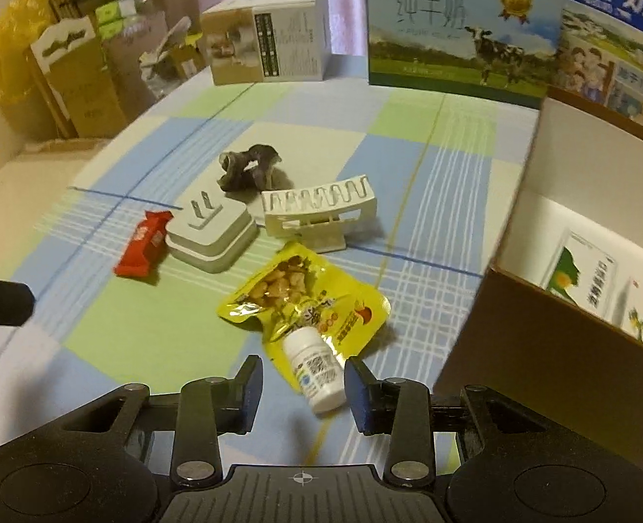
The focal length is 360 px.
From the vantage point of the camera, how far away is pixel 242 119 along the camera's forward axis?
45.8cm

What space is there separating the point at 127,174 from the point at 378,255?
323mm

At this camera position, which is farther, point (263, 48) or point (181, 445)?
point (263, 48)

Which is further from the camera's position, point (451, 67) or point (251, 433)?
point (451, 67)

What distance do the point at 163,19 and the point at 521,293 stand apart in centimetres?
149.6

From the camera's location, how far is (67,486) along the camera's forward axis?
0.136 ft

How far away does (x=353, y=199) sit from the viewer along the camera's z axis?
0.27 metres

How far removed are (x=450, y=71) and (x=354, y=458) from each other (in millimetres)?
500

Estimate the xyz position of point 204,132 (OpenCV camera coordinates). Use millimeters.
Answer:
(-150, -170, 443)

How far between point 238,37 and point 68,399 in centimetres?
52.2

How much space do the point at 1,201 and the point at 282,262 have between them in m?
1.32

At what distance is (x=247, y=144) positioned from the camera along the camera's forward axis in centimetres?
41.2

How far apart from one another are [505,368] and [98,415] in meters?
0.16

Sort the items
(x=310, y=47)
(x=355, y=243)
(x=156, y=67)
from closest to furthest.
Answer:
(x=355, y=243) → (x=310, y=47) → (x=156, y=67)

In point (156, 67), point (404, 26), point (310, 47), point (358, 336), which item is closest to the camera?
point (358, 336)

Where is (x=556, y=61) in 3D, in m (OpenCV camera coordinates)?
(0.371, -0.315, 0.424)

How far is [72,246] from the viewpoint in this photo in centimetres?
32.4

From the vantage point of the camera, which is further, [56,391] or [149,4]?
[149,4]

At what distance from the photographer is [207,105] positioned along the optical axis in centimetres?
49.9

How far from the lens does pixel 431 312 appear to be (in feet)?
0.82

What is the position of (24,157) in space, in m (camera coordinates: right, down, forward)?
(-1.249, -0.465, 1.131)

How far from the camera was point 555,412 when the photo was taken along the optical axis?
0.15m

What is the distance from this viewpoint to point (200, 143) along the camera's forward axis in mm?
426
